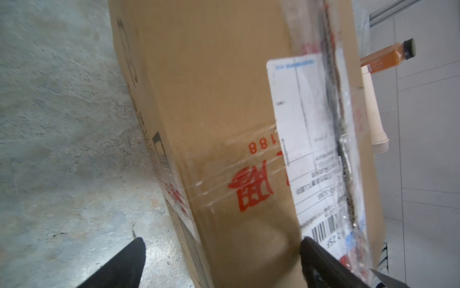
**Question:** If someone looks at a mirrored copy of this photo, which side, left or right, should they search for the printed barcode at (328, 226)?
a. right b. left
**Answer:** b. left

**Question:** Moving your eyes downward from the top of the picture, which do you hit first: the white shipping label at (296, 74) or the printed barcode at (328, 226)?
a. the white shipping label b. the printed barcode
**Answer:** a. the white shipping label

